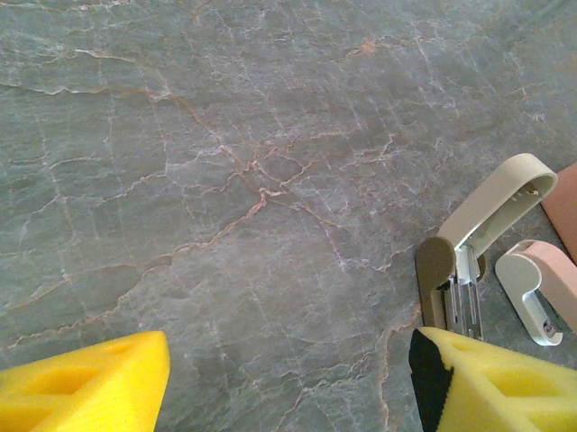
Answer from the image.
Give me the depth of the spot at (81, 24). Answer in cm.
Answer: 16.0 centimeters
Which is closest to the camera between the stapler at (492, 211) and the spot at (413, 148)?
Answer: the stapler at (492, 211)
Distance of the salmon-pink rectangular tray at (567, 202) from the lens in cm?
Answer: 26.7 centimeters
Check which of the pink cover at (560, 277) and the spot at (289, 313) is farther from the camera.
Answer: the pink cover at (560, 277)
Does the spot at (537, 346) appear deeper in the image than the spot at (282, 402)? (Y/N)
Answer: Y
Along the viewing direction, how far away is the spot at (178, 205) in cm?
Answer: 15.2 centimeters
